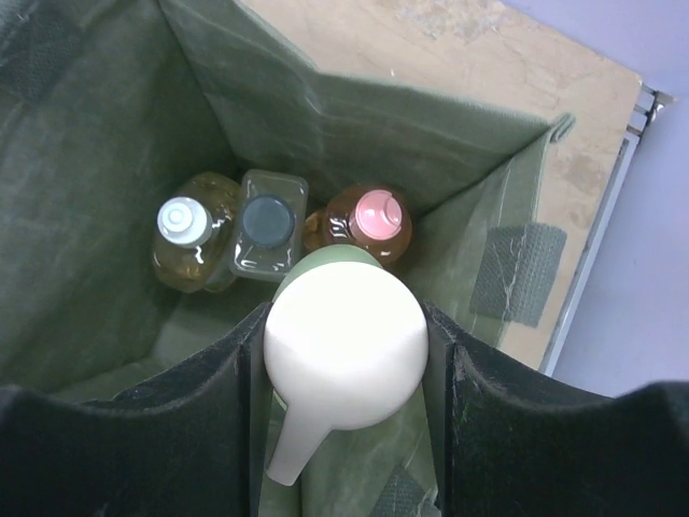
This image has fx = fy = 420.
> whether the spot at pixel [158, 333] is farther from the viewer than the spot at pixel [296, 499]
Yep
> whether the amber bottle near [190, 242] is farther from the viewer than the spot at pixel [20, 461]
Yep
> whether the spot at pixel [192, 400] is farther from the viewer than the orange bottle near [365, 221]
Nope
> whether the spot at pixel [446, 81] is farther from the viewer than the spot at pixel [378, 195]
Yep
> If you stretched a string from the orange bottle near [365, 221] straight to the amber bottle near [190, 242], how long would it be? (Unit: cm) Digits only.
11.1
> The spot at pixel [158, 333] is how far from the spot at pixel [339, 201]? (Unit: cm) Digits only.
24.2
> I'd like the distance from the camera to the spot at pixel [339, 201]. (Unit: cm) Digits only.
29.3
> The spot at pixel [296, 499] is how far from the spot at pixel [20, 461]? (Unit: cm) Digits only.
27.7
